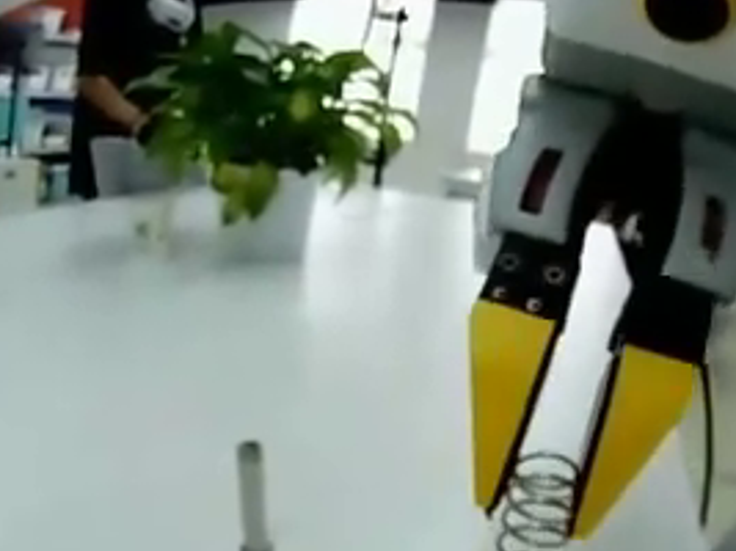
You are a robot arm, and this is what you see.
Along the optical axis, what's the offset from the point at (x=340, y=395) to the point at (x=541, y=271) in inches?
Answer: About -11.0 in
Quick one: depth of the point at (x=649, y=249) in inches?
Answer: About 5.7 in
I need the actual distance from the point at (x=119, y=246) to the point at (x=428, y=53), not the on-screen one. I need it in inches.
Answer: About 182.9 in
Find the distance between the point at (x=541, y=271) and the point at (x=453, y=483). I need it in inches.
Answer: About 8.3 in
